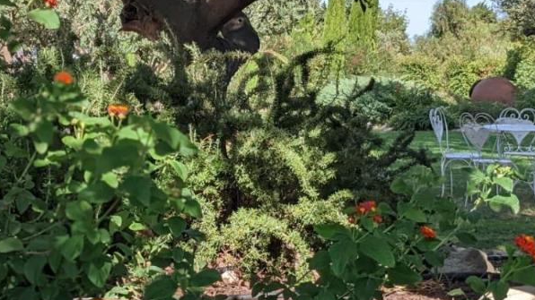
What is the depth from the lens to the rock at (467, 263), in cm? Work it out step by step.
Opposite edges: (438, 271), (496, 271)
Real size parallel to the image plane ≈ 35.9 cm
Size in the image = 496 - 438 = 58 px
Focal length ≈ 840 px
Depth = focal length · real size / size in the image = 840 · 35.9 / 58 = 519.9 cm
